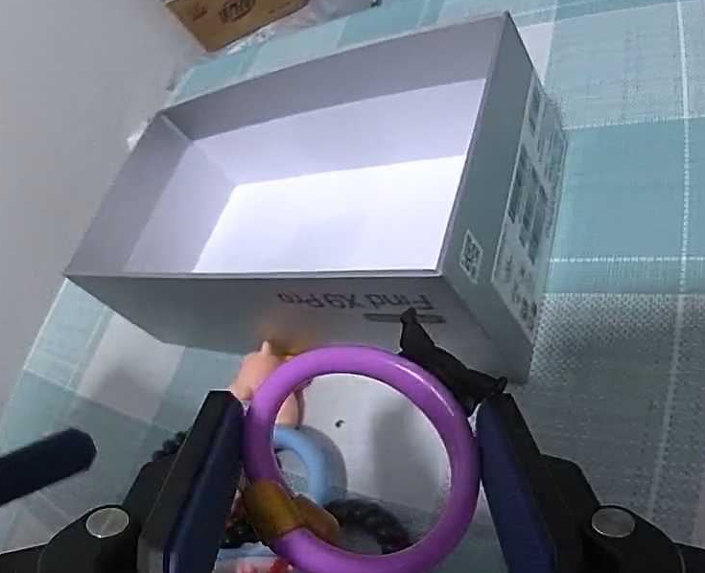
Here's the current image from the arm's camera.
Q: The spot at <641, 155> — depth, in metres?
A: 0.185
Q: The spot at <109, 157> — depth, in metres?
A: 1.103
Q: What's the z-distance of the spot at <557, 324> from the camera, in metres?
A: 0.172
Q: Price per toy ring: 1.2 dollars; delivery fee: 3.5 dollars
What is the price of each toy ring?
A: 1.2 dollars
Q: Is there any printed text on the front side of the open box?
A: Yes, the front side of the open box has printed text on it.
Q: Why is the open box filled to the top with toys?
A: The open box isn't filled with toys; it looks empty inside.
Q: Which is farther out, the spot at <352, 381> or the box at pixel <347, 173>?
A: box at pixel <347, 173>
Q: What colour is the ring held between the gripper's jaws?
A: The ring held between the jaws is purple.
